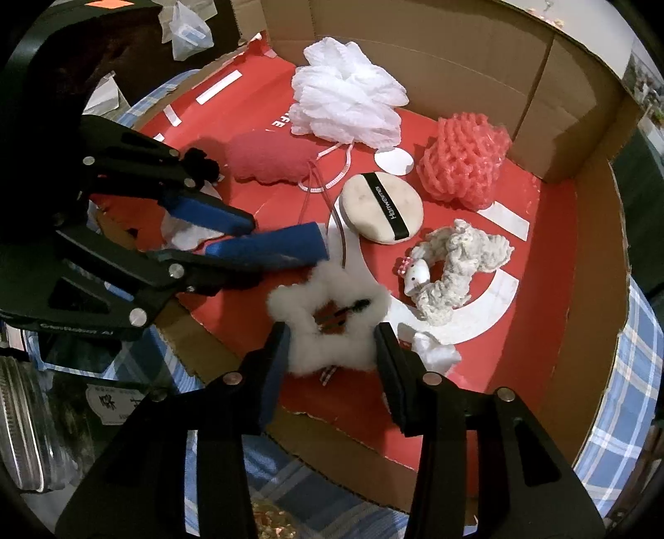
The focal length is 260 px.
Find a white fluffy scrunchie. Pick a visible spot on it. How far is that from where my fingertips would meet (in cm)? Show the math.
Where the fingertips would meet: pixel (332, 334), depth ≈ 12.9 cm
White fluffy scrunchie: pixel (314, 350), depth ≈ 11.5 cm
Ahead = object depth − fingertip depth = 11.5 − 12.9 = -1.4 cm
Right of the fingertips ≈ -0.8 cm
Down from the fingertips ≈ 0.4 cm
Total distance = √(ahead² + right² + down²) = √((-1.4)² + (-0.8)² + 0.4²) = 1.7 cm
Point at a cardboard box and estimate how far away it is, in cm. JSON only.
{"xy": [513, 86], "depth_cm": 12.3}
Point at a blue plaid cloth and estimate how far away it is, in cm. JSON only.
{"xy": [270, 468], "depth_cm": 10.7}
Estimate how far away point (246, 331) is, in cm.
13.9
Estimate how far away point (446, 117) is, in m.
0.19
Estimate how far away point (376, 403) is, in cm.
11.8
